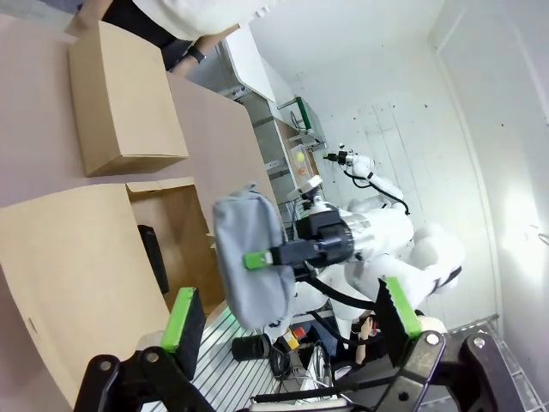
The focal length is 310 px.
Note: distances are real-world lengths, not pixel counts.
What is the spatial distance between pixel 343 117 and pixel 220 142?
2.713 meters

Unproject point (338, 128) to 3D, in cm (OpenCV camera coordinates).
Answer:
(72.0, -92.5, 334.1)

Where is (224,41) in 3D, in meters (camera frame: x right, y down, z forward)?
(-0.225, -0.767, 1.253)

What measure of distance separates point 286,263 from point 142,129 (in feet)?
0.967

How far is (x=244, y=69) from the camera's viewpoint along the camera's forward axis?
1.393 meters

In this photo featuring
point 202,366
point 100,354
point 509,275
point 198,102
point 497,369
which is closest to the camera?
point 497,369

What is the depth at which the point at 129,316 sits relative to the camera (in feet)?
1.049

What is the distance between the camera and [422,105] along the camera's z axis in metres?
3.054

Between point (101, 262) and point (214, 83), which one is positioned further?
point (214, 83)

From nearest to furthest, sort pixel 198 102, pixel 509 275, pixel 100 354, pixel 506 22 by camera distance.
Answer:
1. pixel 100 354
2. pixel 198 102
3. pixel 506 22
4. pixel 509 275

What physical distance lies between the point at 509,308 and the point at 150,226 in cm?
388.5

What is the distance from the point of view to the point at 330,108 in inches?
131.09

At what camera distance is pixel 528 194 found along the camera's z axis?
6.631 feet

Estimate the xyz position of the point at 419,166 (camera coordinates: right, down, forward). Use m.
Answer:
(1.612, -0.488, 3.156)

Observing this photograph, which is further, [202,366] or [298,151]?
[298,151]

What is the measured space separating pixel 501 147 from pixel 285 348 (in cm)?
262.2

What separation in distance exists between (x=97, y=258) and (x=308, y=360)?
1165 millimetres

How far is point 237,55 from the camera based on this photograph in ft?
4.422

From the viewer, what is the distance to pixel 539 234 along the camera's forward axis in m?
1.962

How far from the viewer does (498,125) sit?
7.271 feet

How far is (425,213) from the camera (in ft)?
10.485

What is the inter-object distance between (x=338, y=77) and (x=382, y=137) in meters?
0.839

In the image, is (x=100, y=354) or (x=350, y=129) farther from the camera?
(x=350, y=129)
